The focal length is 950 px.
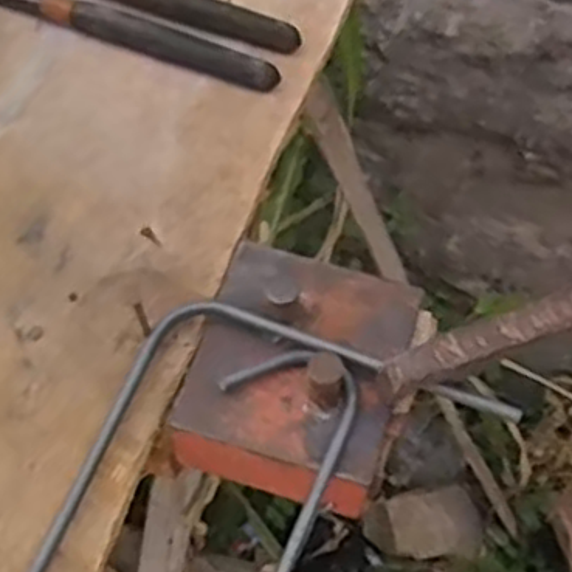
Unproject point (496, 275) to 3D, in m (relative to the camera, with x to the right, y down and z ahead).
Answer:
(0.361, -0.017, 1.677)

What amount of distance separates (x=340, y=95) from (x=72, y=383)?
1041mm

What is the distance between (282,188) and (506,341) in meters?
0.77

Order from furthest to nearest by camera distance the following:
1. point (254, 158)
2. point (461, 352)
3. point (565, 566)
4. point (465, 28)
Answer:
point (565, 566) > point (465, 28) > point (254, 158) > point (461, 352)

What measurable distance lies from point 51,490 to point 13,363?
6.5cm

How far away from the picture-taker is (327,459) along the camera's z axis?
40.2 centimetres

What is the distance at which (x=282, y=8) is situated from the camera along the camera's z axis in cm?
52.2

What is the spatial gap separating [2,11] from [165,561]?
0.75 metres

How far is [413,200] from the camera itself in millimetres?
1613

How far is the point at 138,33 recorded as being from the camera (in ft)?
1.63

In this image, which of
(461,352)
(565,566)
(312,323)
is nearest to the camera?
(461,352)

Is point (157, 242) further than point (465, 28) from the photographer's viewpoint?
No

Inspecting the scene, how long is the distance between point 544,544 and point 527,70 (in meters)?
0.91

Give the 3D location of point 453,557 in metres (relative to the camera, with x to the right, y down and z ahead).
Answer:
(0.316, 0.511, 1.782)

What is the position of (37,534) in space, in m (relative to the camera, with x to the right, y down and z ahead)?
(-0.104, 0.104, 0.387)

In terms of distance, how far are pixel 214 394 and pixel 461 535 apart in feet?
4.92

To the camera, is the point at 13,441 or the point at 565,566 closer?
the point at 13,441

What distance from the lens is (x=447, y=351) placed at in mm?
371

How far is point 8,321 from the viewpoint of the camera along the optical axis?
0.44 meters

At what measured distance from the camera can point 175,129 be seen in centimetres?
48.7

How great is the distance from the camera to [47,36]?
512mm

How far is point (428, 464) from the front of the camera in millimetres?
1927
